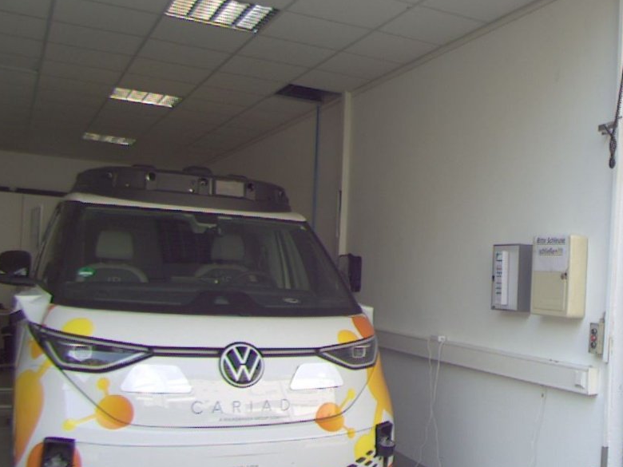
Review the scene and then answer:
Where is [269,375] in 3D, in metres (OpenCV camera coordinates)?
(-0.20, 0.69, 4.08)

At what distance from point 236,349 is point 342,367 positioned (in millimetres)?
622

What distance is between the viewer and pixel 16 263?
42.7 feet

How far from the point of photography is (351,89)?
719 centimetres

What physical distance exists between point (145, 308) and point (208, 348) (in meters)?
0.37

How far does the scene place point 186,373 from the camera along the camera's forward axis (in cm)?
395

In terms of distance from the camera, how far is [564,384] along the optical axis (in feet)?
12.8

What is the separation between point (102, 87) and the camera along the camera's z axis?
316 inches

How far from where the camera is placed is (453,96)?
212 inches

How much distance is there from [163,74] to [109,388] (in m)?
4.07

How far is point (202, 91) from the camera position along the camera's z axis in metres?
7.90

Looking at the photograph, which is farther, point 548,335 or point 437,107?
point 437,107

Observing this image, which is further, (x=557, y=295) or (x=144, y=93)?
(x=144, y=93)

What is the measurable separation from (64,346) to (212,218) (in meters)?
1.38

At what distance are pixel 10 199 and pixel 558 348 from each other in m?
10.6

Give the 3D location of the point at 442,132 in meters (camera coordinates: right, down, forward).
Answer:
(0.92, -0.69, 5.49)

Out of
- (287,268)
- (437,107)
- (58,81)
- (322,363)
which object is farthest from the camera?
(58,81)

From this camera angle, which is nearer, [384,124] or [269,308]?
[269,308]

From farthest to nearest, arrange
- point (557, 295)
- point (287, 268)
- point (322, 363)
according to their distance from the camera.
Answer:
point (287, 268)
point (322, 363)
point (557, 295)

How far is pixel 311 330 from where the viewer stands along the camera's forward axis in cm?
428

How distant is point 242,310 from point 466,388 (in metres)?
1.64

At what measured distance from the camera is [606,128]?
384 centimetres

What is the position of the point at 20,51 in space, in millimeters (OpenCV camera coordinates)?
(-2238, -1373, 7005)
